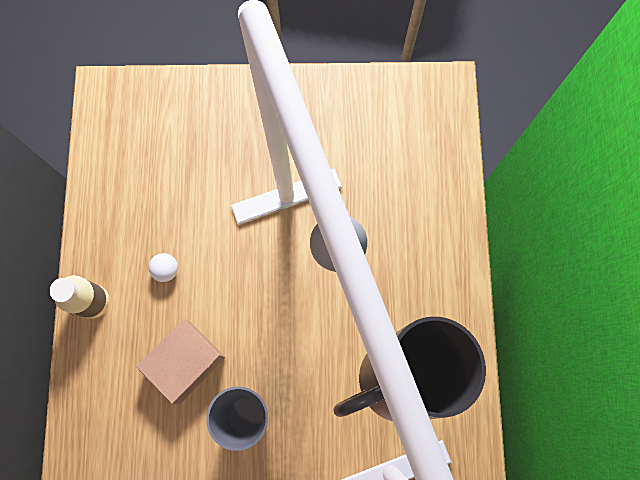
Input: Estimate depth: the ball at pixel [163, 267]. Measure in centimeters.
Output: 87.1 centimeters.
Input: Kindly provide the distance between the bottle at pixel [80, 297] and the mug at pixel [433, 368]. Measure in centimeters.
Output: 48.7 centimeters.
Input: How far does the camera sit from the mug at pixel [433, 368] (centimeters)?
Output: 53.6 centimeters.
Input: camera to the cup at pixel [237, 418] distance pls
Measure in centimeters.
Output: 85.8 centimeters.
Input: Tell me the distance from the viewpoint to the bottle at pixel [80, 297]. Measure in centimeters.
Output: 81.2 centimeters.
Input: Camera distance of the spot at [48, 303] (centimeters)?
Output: 142.2 centimeters.
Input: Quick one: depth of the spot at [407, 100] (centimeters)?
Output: 96.8 centimeters.
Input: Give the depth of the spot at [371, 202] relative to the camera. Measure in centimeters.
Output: 93.1 centimeters.
